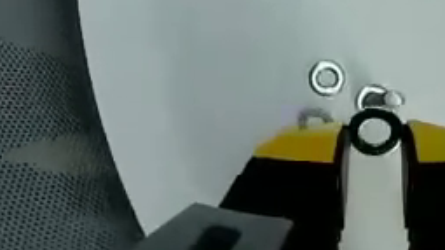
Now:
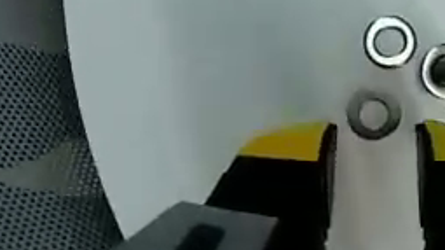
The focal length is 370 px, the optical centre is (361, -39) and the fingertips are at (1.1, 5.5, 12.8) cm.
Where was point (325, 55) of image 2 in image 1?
[283, 84]
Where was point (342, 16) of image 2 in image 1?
[294, 58]
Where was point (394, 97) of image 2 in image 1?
[329, 115]
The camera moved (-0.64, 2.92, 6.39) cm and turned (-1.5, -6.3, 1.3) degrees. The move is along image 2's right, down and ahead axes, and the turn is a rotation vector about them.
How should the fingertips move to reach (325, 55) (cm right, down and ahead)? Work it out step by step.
Same point in image 1: (283, 84)
Lens distortion: too large to triangulate
Depth by eye ~ 13.3 cm
Right of the camera = (x - centre x) * depth / focal length = (325 - 361) * 13.3 / 370 = -1.3 cm
Down from the camera = (y - centre y) * depth / focal length = (55 - (-39)) * 13.3 / 370 = 3.4 cm
Offset = (right, down, depth) - fingertips = (-1.3, 3.4, 13.3) - (1.1, 5.5, 12.8) = (-2.4, -2.1, 0.5) cm
Between the fingers? no
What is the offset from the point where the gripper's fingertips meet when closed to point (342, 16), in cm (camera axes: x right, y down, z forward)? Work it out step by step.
Same point in image 1: (294, 58)
Lens distortion: too large to triangulate
Depth by eye ~ 13.8 cm
Right of the camera = (x - centre x) * depth / focal length = (342 - 361) * 13.8 / 370 = -0.7 cm
Down from the camera = (y - centre y) * depth / focal length = (16 - (-39)) * 13.8 / 370 = 2.1 cm
Offset = (right, down, depth) - fingertips = (-0.7, 2.1, 13.8) - (1.1, 5.5, 12.8) = (-1.8, -3.4, 1.0) cm
Between the fingers? no
